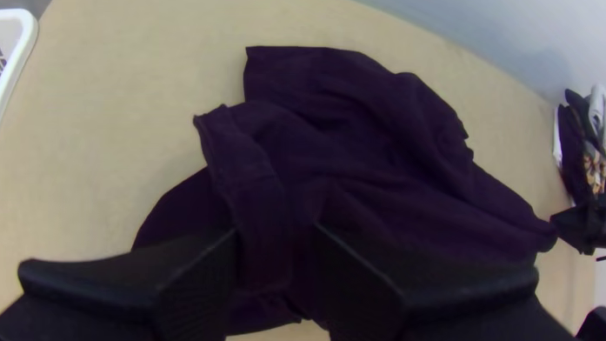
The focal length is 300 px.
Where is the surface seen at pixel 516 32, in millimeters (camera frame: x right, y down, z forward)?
(506, -306, 510)

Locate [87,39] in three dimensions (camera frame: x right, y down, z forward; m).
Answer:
(-0.230, -0.140, 0.239)

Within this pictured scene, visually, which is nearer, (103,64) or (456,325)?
(456,325)

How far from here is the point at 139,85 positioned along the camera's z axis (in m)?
0.247

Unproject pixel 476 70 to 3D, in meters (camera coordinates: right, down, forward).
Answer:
(0.309, -0.168, 0.442)

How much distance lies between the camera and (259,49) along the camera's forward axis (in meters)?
0.287

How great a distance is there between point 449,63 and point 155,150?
0.431m

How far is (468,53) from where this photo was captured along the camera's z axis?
0.450 meters

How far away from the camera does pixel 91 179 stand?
211 millimetres

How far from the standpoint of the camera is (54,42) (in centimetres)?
22.3

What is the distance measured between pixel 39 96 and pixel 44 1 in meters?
0.519

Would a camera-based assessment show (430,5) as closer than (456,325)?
No

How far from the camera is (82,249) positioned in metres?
0.192

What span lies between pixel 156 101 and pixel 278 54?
0.419 feet

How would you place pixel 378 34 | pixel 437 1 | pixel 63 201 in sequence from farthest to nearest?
pixel 437 1, pixel 378 34, pixel 63 201

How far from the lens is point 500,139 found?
0.409 meters

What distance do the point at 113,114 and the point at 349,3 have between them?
0.336 metres

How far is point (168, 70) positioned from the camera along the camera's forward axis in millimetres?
261

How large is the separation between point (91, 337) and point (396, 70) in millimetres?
397

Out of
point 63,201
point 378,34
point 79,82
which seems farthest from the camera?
point 378,34

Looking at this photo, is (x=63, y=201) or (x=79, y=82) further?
(x=79, y=82)

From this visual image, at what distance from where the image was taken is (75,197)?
0.659ft

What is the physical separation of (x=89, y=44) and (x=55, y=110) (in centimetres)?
8.3
